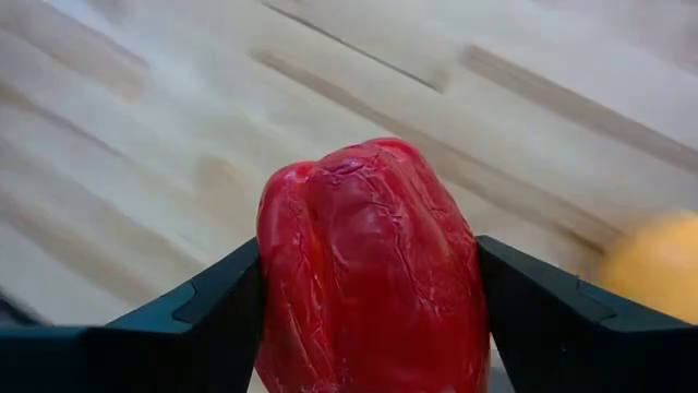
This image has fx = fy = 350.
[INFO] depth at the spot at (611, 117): 0.259 meters.
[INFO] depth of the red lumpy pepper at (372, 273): 0.080 meters.
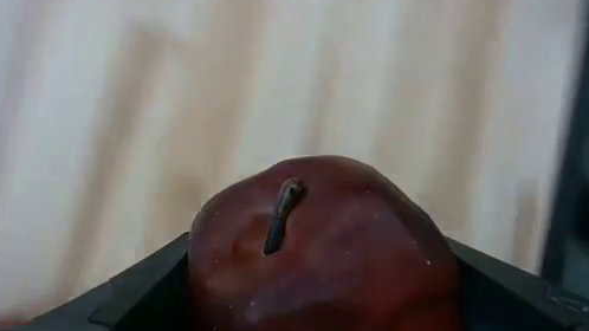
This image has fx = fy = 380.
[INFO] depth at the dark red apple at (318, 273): 0.073 meters.
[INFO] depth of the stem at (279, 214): 0.077 meters.
